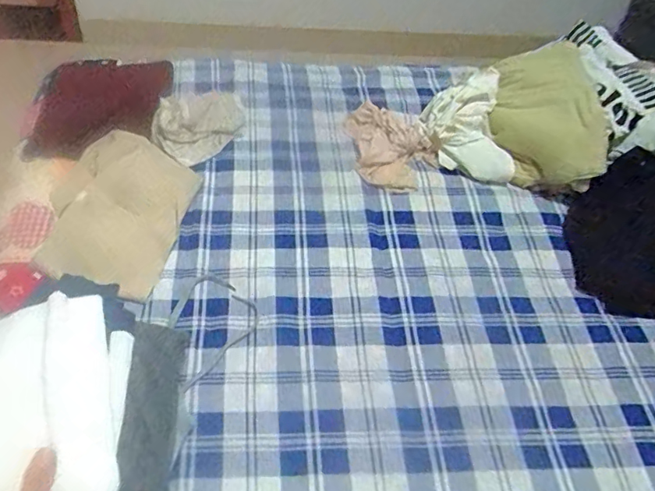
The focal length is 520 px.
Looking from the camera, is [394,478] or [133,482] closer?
[133,482]

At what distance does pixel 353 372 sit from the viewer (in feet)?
2.22

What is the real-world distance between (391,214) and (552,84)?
32.6 centimetres

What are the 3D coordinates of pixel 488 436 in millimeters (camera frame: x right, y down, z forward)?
(192, 230, 641)

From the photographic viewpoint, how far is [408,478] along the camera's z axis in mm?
604

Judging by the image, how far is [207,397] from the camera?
2.084 feet

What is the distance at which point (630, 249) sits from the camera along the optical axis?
0.82 metres

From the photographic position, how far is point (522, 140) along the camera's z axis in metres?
0.95

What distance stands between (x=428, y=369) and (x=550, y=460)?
16.8cm

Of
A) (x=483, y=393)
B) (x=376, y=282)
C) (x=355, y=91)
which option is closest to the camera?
(x=483, y=393)

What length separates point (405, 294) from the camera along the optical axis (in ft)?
2.48

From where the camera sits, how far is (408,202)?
86.8 centimetres

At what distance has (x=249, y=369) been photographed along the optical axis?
26.03 inches

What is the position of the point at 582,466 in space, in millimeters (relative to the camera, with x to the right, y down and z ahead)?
(299, 261, 639)

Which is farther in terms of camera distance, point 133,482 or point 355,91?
point 355,91

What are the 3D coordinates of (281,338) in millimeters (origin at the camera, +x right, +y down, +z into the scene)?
(-61, 124, 688)

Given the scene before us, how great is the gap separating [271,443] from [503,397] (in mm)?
299

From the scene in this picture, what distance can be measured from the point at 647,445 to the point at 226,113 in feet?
2.60

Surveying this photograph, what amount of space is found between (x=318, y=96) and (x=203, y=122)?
0.24 metres

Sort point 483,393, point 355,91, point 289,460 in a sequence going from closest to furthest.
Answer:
point 289,460 → point 483,393 → point 355,91

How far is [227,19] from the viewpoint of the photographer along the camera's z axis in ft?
4.44

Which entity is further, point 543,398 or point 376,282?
point 376,282

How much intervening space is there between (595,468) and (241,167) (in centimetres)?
64.6
